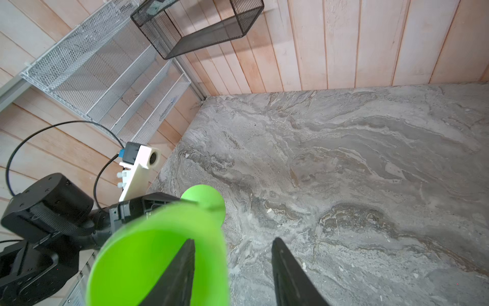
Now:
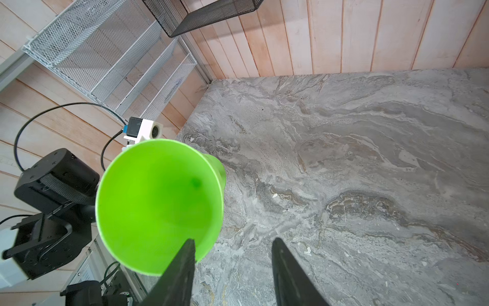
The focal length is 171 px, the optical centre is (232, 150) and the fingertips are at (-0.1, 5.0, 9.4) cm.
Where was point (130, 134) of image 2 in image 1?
[126, 160]
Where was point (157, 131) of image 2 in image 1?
[155, 157]
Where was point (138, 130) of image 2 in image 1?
[135, 157]
